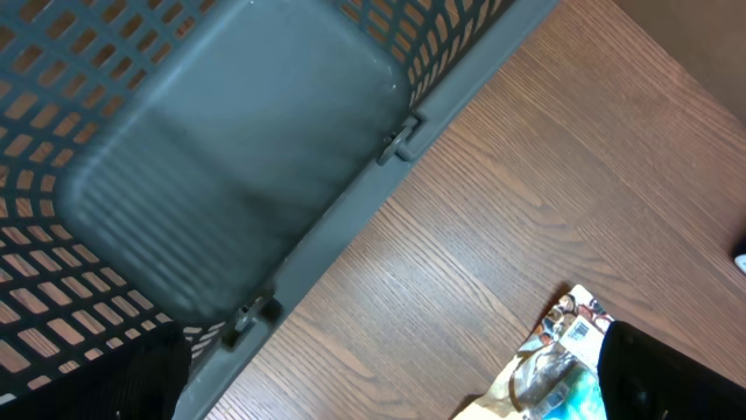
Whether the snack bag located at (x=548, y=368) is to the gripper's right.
yes
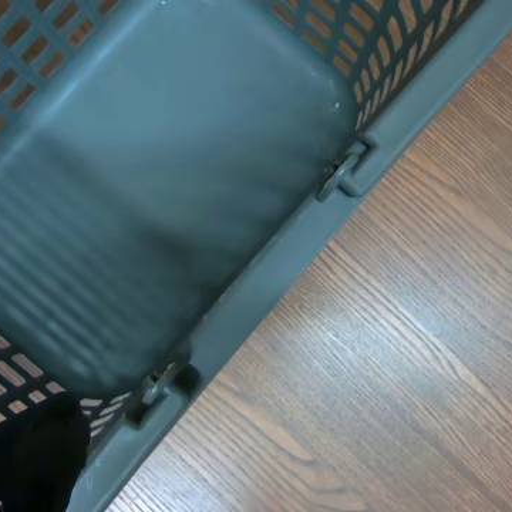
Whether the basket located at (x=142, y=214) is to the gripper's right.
no
